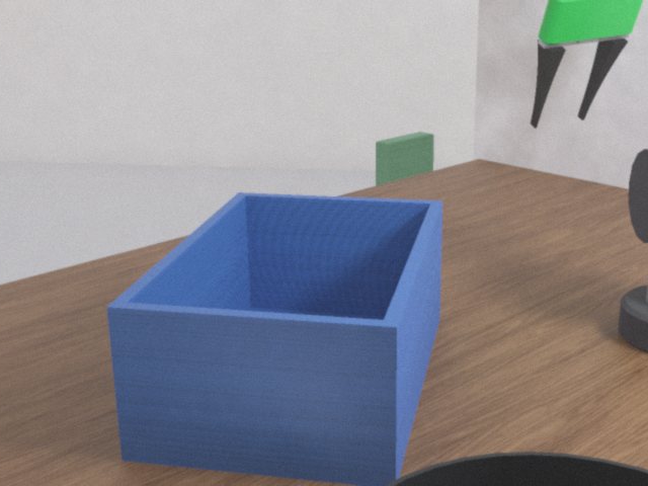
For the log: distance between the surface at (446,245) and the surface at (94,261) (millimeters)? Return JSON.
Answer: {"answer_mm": 417}
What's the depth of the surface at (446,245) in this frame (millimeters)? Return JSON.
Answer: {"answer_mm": 1127}
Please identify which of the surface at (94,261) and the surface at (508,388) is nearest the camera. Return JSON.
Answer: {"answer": "surface at (508,388)"}
